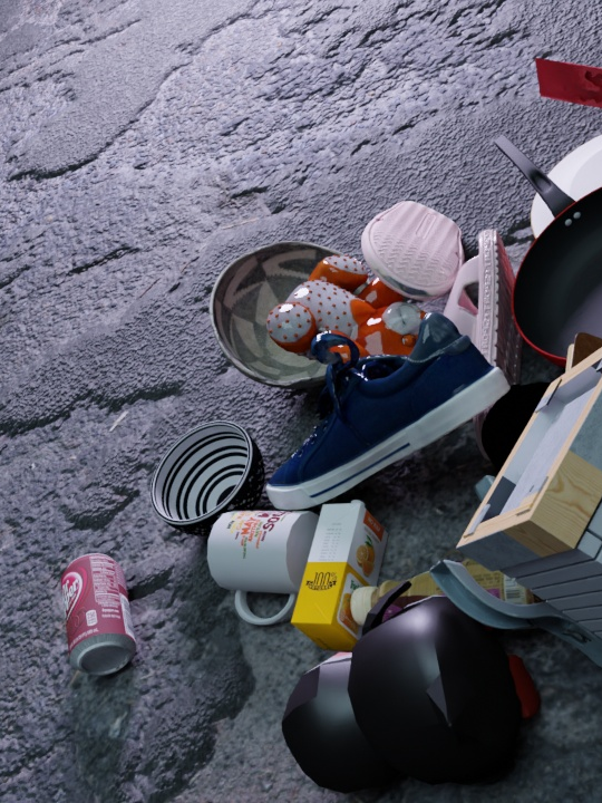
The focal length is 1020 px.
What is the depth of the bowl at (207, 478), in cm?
104.0
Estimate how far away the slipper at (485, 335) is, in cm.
96.8
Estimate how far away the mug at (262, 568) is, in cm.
95.2
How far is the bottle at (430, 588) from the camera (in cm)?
84.5
